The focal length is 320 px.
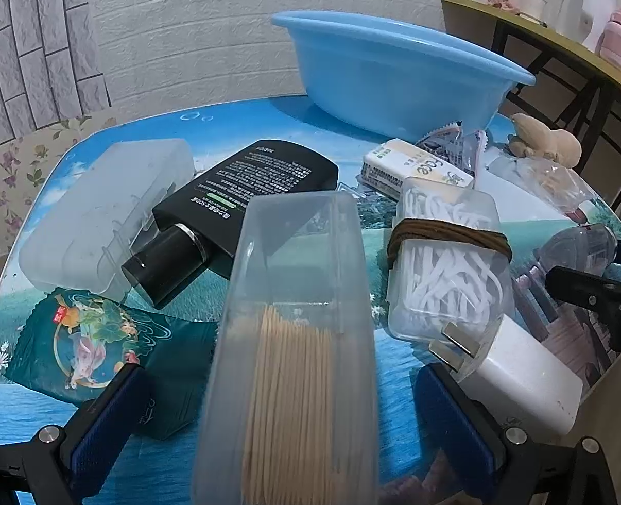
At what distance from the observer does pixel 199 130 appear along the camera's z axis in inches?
9.89

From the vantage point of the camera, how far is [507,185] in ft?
0.754

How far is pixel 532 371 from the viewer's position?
0.077 metres

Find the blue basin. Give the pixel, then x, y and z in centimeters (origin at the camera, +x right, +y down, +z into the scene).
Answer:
(398,75), at (6.3, -12.4, 19.1)

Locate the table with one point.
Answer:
[156,451]

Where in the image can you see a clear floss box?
[449, 261]

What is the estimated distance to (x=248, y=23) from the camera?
1.884ft

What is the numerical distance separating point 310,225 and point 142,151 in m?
0.142

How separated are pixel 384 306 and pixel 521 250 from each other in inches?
4.49

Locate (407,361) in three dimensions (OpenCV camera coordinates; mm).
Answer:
(40, 43, 119)

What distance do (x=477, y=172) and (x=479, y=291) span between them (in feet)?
0.408

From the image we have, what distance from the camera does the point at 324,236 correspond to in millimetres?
83

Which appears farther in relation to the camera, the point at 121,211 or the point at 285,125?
the point at 285,125

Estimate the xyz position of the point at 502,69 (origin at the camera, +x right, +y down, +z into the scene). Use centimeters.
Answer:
(13.3, -12.6, 16.0)

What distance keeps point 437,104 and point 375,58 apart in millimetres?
57

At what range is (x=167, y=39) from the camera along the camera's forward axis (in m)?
0.535

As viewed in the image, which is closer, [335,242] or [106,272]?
[335,242]

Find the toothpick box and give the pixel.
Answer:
(287, 358)

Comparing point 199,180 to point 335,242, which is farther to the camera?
point 199,180

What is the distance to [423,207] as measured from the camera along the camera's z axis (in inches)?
5.46

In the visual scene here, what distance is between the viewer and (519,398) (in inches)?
2.88

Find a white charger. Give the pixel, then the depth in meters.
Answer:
[521, 384], 0.074 meters
